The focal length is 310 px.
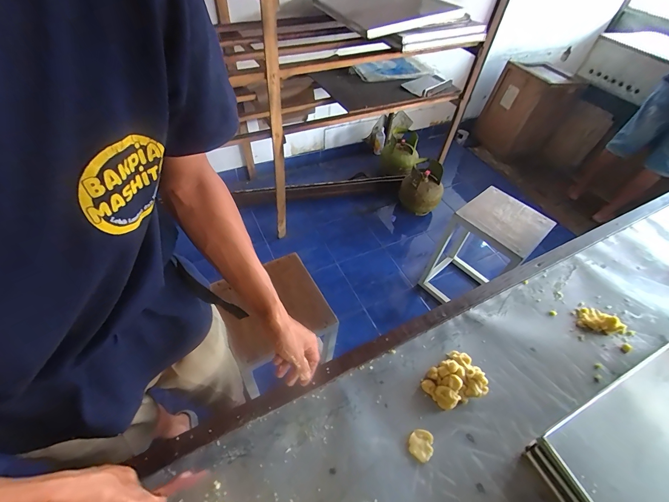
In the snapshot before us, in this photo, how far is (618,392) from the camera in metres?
0.609

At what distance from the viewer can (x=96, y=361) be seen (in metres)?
0.365

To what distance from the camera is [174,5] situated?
0.211 metres

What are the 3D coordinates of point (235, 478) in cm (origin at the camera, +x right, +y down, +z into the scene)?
(-15.9, 36.6, 50.1)

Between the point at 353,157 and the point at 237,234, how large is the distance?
1.835 meters

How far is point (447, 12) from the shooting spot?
145.9 centimetres

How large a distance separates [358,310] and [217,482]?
104.4 cm

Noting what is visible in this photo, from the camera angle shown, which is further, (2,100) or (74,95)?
(74,95)

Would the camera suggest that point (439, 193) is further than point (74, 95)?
Yes

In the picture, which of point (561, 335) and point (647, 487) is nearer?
point (647, 487)

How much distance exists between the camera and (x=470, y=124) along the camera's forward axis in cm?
243.4

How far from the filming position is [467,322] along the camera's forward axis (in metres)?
0.701

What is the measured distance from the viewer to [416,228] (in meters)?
1.877

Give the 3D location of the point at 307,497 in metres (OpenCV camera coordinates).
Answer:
(-0.043, 0.389, 0.491)

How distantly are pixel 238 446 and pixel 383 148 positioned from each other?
1961 millimetres

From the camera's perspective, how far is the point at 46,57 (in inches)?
6.67

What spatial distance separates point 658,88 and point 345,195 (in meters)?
1.659

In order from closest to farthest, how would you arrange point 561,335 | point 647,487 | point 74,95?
1. point 74,95
2. point 647,487
3. point 561,335

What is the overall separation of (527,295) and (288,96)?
1491mm

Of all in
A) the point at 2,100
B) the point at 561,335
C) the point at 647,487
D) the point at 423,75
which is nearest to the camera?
the point at 2,100

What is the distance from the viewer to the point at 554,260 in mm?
831

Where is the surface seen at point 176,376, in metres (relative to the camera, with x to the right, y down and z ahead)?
(-0.275, 0.219, 0.541)

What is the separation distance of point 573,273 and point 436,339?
1.457 feet
